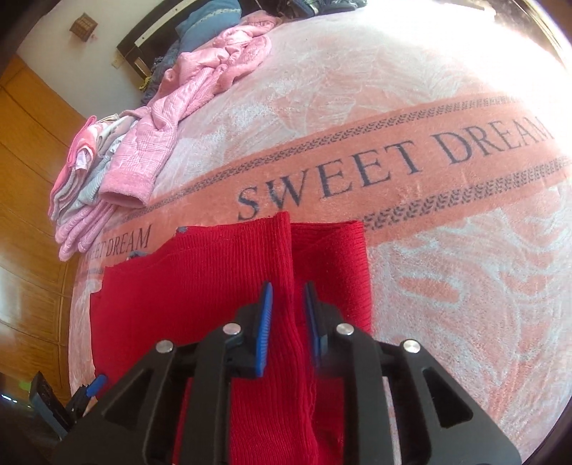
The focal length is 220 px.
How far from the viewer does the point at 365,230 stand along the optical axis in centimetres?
16.0

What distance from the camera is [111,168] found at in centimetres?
29.8

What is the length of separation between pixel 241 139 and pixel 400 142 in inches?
8.25

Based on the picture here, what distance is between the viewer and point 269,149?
0.249 m

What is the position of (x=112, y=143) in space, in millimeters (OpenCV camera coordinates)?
(-387, -201, 337)

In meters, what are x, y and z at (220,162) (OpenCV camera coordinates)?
(-0.091, -0.098, 0.278)

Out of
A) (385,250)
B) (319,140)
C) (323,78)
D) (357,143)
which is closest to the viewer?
(385,250)

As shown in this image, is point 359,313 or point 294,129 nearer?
point 359,313

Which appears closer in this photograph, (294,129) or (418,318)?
(418,318)

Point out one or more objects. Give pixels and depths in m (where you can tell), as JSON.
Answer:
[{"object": "crumpled pink jacket", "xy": [228, 60], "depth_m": 0.453}, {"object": "wooden wardrobe", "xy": [25, 186]}]

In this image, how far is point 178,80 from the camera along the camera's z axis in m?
0.458

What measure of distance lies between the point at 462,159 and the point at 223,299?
0.236 metres

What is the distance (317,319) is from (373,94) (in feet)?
0.884

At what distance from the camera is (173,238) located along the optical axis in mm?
202

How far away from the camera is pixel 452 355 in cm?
9.8

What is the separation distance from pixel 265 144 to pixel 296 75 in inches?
7.26

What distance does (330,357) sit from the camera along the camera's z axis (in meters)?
0.069

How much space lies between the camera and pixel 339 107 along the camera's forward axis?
0.233m
